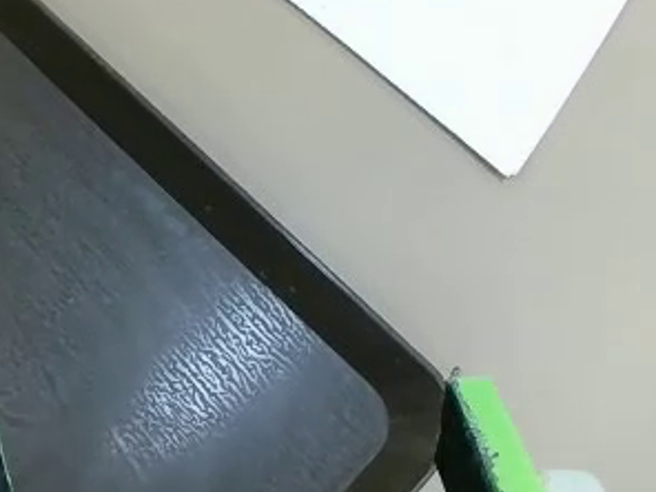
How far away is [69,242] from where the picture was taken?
13.67 inches

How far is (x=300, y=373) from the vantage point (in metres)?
0.357

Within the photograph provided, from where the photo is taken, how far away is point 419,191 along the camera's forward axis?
393 millimetres

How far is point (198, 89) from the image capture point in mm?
379

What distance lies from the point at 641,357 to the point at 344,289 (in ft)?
0.561

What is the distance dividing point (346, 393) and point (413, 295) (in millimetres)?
57

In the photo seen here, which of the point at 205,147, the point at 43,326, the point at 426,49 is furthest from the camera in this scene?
the point at 426,49

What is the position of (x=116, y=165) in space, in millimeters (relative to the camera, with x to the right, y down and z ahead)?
(-97, -37, 359)

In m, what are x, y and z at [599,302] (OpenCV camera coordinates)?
(0.142, 0.031, 0.402)

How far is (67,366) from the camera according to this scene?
336mm

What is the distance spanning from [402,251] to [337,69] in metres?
0.097

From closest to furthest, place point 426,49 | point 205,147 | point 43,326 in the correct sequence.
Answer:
point 43,326
point 205,147
point 426,49

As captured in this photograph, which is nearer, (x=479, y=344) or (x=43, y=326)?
(x=43, y=326)

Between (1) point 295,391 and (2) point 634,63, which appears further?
(2) point 634,63

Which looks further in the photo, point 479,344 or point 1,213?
point 479,344

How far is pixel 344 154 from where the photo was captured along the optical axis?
0.389m

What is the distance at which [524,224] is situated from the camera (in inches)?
15.80

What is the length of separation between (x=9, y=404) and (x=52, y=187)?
10.1 cm

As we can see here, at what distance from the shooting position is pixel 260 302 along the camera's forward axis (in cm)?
36.0

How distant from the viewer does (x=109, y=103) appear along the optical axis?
359 millimetres

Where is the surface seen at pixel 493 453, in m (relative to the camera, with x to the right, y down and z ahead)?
(0.026, 0.032, 0.120)

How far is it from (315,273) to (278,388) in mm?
54
